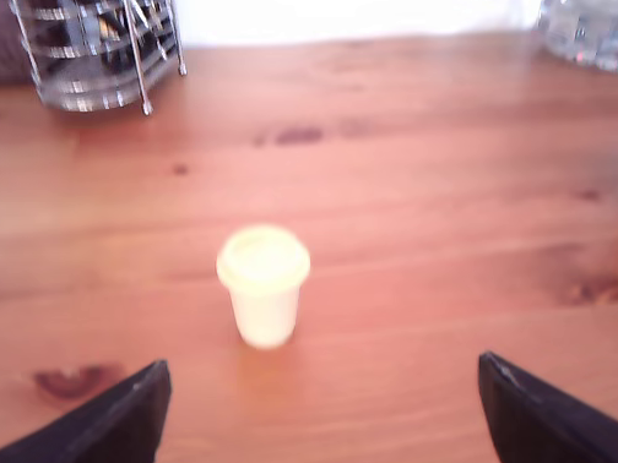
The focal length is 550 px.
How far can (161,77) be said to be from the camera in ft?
1.663

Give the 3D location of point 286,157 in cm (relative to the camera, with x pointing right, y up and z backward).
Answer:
(-1.6, 5.1, -38.2)

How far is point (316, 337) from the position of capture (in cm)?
24.3

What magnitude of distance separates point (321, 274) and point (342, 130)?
0.171 meters

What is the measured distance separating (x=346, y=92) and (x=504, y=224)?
8.47 inches

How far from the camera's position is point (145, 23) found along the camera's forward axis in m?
0.438

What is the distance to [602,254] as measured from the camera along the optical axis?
292mm

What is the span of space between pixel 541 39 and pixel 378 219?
386 millimetres

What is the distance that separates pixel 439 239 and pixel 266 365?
127 millimetres

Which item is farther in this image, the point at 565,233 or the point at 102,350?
the point at 565,233

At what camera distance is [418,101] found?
1.518 ft

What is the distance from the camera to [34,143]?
1.312 ft

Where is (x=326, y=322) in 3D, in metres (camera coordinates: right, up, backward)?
(0.008, -0.042, -0.250)

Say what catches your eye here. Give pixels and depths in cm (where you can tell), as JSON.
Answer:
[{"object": "cream capsule", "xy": [264, 284], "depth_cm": 20.8}, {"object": "wire cutlery rack", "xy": [93, 25]}]

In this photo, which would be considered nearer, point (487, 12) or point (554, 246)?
point (554, 246)

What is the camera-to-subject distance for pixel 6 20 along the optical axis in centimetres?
44.2

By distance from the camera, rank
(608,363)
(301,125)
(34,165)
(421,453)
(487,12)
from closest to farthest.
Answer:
(421,453) < (608,363) < (34,165) < (301,125) < (487,12)

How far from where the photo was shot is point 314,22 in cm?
57.7
